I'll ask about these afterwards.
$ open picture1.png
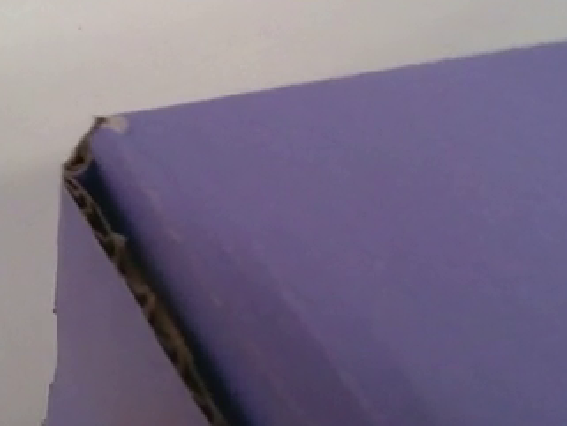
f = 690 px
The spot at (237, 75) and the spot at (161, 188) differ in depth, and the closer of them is the spot at (161, 188).
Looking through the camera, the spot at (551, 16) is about 276 mm away.
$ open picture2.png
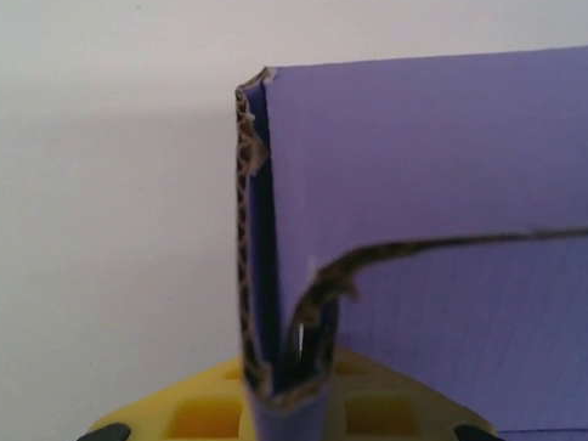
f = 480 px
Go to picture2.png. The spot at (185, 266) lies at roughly 197 mm from the camera.
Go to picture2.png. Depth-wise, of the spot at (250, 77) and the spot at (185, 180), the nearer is the spot at (185, 180).
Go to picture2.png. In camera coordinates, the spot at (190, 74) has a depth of 249 mm.
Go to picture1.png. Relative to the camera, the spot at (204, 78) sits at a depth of 210 mm.
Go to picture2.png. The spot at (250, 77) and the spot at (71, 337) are 155 mm apart.
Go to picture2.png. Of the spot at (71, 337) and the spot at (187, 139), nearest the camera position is the spot at (71, 337).
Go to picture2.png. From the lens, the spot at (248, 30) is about 272 mm away.
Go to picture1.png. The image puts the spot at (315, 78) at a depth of 222 mm.
